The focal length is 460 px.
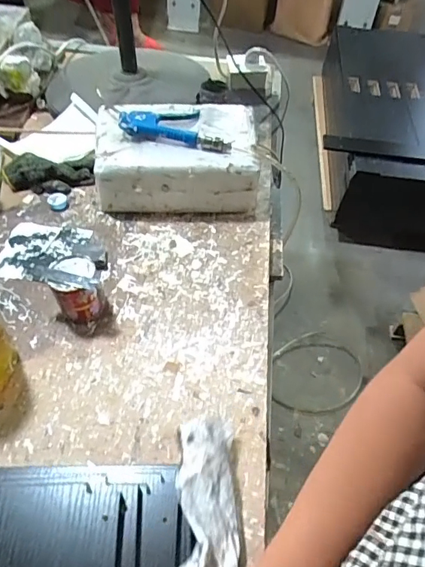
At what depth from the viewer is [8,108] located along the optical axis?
1043 millimetres

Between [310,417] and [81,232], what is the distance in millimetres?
1018

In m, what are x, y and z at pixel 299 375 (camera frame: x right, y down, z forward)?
(0.304, 0.320, 1.609)

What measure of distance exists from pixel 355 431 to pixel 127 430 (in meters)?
0.28

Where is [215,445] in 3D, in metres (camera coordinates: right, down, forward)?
(0.003, 0.171, 0.487)

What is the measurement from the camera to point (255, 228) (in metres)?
0.80

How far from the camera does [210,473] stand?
18.64 inches

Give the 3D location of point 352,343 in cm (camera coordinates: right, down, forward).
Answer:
(56.3, 24.1, 185.5)

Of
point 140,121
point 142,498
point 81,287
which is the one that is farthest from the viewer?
point 140,121

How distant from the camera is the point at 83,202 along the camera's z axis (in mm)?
850

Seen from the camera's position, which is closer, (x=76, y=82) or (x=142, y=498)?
(x=142, y=498)

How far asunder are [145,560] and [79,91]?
2.998 feet

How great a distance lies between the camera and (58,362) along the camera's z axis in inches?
24.51

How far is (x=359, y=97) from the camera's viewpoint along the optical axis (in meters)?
2.53

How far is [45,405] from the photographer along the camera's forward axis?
58.2 cm

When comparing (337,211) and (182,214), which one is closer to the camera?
(182,214)

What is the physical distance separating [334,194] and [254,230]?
4.430 ft

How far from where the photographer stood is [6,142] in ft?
3.08

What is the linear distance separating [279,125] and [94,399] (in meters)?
0.79

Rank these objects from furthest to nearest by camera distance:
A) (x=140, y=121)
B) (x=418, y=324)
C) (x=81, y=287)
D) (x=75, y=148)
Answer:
(x=418, y=324), (x=75, y=148), (x=140, y=121), (x=81, y=287)

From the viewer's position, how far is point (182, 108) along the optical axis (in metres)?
0.87

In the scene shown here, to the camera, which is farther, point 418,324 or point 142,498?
point 418,324

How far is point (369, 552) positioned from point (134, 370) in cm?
36.6
